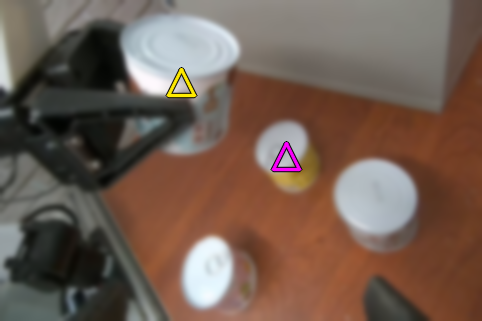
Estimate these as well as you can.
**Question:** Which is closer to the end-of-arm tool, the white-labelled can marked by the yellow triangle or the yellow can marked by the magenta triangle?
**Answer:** The white-labelled can

